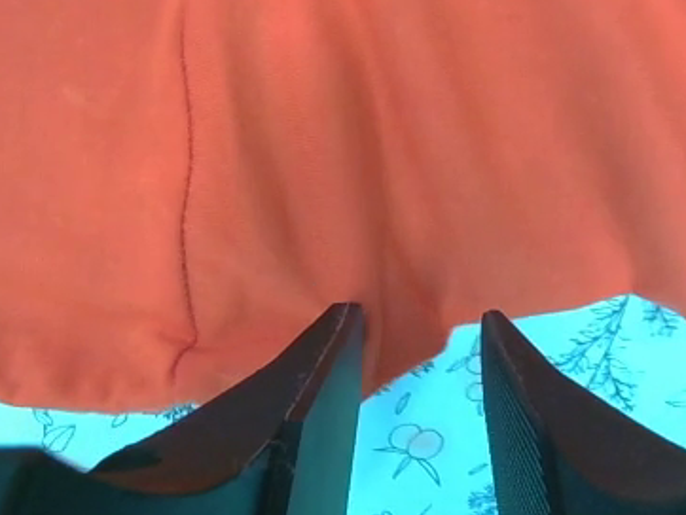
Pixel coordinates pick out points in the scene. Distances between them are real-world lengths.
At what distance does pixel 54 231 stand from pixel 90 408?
4.7 cm

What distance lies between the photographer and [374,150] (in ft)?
0.514

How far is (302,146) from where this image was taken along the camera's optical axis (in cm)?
15.4

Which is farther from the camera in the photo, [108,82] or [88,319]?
[88,319]

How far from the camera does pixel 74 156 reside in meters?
0.160

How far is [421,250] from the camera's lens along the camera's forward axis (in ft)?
0.550

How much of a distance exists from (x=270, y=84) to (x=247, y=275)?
0.043 meters

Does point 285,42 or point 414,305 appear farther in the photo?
point 414,305

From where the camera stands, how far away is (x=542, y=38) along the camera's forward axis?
14.2 centimetres

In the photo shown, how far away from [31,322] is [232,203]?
0.059 m

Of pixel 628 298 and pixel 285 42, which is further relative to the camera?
pixel 628 298

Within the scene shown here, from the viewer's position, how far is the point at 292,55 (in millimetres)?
145

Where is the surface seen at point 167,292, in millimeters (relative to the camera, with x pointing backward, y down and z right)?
(-173, 8, -39)

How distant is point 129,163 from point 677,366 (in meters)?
0.141

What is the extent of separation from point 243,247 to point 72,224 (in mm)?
38

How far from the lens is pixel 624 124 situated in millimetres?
147

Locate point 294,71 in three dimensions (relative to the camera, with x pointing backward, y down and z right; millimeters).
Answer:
(-146, -37, -9)

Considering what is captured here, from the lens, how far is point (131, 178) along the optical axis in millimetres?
162

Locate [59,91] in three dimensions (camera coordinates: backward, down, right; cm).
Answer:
(-15.4, -3.3, -5.6)

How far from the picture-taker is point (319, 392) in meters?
0.097

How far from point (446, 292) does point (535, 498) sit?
108mm
